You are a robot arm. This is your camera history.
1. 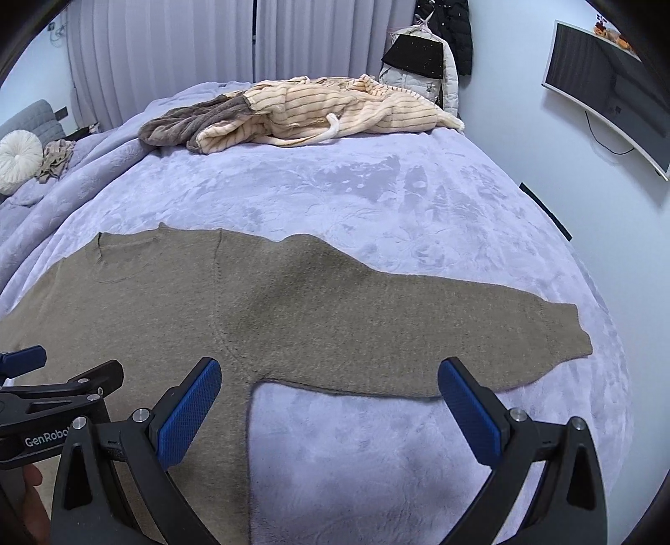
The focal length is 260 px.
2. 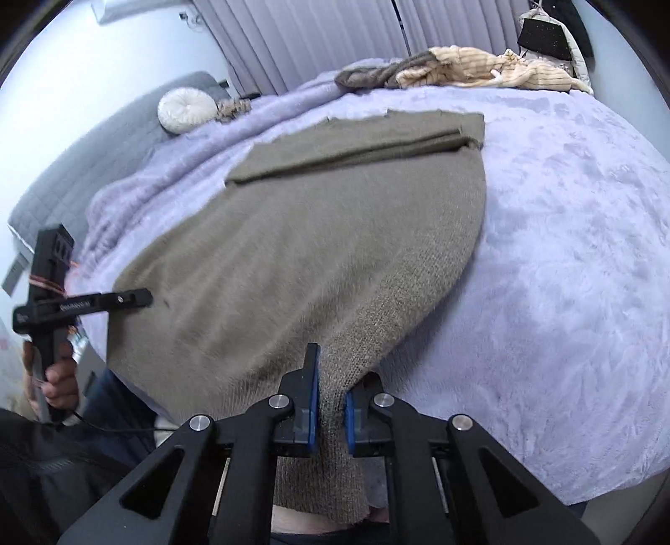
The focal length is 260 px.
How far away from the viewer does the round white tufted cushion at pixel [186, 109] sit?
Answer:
40.1 inches
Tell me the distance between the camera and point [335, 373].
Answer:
3.8 inches
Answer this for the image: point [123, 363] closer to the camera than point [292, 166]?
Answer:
yes
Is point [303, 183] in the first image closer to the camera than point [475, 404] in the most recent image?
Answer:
no
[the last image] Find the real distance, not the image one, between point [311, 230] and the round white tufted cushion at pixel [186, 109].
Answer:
56.6 inches
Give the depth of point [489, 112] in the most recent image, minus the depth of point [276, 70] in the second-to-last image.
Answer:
-33.5 inches
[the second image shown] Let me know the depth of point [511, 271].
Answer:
5.4 inches
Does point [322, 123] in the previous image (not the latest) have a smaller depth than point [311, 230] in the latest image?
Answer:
no
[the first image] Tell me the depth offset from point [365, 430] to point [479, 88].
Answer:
33.5 inches
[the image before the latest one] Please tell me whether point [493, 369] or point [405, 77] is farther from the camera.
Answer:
point [405, 77]
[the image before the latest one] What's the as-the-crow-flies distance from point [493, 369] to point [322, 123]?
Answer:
21.3 inches
